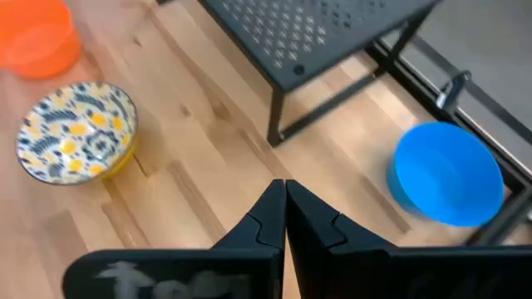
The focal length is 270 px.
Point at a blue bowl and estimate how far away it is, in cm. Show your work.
Location: (445, 185)
Opposite edges: (433, 218), (463, 129)
Apparent span = √((463 − 433)² + (218 − 129)²) = 94 px
Real span ≈ 11.1 cm
Distance from the camera = focal length × real span ÷ apparent span = 270 × 11.1 ÷ 94 = 31.9 cm
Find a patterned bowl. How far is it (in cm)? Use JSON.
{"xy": [76, 138], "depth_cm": 32.1}
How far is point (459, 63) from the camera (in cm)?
159.9
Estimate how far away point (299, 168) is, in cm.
33.7
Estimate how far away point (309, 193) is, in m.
0.089
